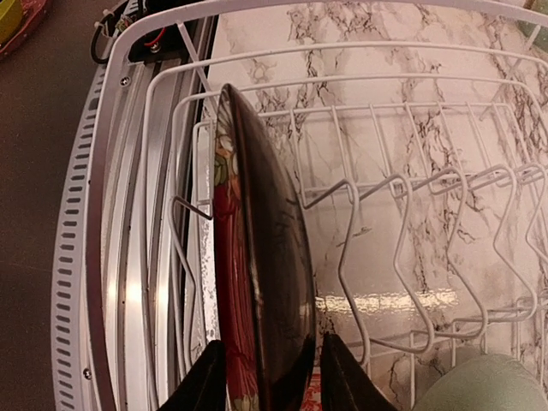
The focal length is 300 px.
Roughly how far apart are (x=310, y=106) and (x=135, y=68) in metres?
0.185

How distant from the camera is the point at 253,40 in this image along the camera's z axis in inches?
10.12

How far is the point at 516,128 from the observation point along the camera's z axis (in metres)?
0.208

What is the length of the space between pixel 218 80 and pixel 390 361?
26.7 centimetres

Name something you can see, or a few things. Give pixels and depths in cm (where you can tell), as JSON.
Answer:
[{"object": "dish rack", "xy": [368, 106], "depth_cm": 22.6}, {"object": "upright dark red floral plate", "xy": [258, 258]}]

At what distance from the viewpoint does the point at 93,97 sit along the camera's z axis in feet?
0.862

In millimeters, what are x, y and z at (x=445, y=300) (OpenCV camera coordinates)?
(130, 71, 181)

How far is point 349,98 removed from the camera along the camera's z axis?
229 mm

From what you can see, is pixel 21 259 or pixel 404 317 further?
pixel 21 259

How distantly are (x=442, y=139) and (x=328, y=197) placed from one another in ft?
0.369

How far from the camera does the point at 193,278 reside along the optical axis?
204mm

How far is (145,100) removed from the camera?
0.774 feet

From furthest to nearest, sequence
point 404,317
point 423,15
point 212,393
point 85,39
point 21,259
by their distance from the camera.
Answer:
point 85,39
point 423,15
point 21,259
point 404,317
point 212,393

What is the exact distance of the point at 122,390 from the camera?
0.605ft

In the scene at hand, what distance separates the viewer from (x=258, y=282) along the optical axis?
2.87 inches

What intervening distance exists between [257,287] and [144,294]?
16.7 cm

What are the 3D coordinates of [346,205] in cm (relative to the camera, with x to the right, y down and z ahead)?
(5.7, 0.1, 20.8)

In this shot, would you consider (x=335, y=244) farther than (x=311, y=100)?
No
